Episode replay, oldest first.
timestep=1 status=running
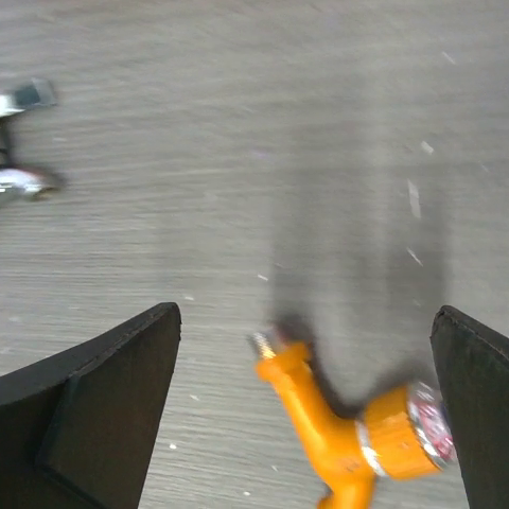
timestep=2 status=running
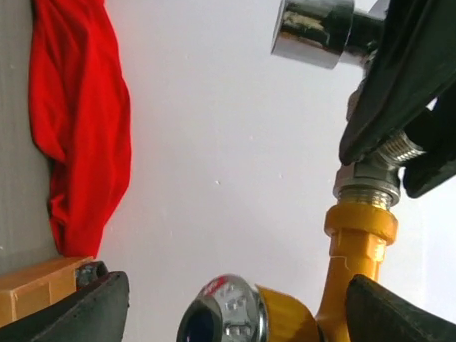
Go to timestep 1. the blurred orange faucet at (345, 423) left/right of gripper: right
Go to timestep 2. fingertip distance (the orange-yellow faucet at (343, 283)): 0.038 m
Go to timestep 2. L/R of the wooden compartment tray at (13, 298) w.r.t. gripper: left
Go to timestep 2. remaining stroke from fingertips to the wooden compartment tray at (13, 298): 0.102 m
